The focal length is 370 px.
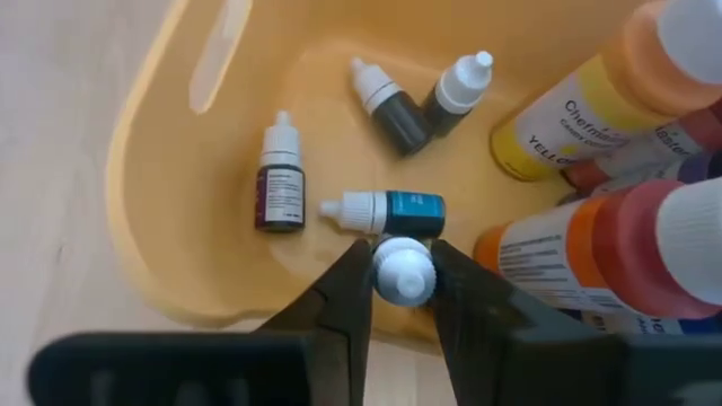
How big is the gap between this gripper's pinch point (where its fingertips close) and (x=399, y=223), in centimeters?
3.9

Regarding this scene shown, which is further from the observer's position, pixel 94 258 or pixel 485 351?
pixel 94 258

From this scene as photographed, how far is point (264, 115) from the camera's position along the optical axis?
150 millimetres

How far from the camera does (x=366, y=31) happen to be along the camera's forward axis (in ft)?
0.54

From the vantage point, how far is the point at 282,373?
0.04 m

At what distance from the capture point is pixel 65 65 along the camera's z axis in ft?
0.48

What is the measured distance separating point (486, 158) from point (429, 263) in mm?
92

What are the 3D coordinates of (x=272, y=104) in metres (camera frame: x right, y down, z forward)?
(-0.037, -0.042, 0.154)

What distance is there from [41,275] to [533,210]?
0.645ft

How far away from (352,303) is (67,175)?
0.436ft

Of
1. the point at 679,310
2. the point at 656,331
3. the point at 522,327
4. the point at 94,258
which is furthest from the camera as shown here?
the point at 94,258

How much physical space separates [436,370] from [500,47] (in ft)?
0.45

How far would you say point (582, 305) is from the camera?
110 millimetres

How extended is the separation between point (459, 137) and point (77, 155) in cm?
15.7

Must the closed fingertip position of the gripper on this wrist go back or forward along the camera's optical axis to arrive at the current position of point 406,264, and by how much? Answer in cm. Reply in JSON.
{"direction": "back", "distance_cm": 2.1}

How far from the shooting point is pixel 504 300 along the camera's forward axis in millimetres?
70

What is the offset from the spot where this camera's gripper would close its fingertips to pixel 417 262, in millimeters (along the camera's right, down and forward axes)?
(4, -4, -20)

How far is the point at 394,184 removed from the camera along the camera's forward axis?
15.6 centimetres

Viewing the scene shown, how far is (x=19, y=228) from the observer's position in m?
0.13

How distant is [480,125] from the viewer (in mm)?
168

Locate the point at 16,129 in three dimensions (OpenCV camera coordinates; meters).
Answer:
(-0.131, -0.029, 0.138)

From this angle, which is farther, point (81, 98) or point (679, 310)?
point (81, 98)

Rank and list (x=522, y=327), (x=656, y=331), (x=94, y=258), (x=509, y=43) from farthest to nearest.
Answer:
(x=509, y=43) > (x=94, y=258) > (x=656, y=331) > (x=522, y=327)

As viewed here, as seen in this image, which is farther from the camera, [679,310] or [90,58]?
[90,58]

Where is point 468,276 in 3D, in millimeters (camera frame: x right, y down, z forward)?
(24, 16, 80)

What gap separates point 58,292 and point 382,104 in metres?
0.14

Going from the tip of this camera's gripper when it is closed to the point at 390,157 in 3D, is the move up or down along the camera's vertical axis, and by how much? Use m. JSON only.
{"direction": "up", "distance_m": 0.039}
